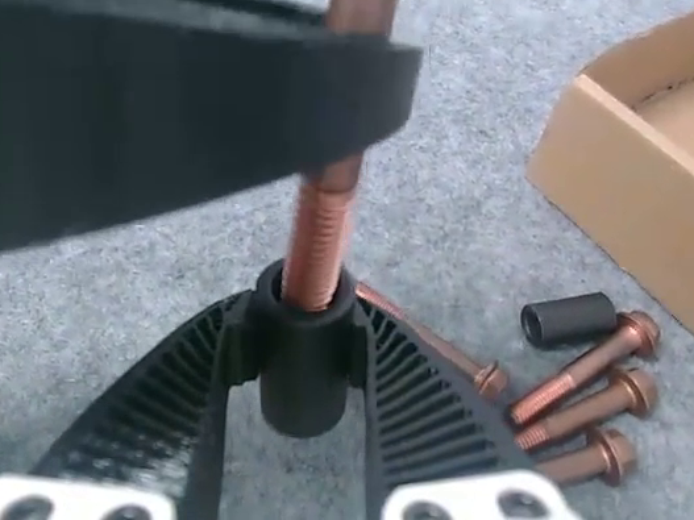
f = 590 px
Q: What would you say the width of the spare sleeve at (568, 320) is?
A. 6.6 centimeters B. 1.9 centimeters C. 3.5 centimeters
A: B
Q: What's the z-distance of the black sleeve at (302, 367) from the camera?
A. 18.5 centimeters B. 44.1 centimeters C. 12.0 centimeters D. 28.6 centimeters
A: C
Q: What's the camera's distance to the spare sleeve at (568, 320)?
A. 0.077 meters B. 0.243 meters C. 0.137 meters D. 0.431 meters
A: B
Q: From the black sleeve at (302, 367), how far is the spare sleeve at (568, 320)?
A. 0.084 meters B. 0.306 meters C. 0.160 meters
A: C
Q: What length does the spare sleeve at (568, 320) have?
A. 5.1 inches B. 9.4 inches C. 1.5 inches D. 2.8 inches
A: C
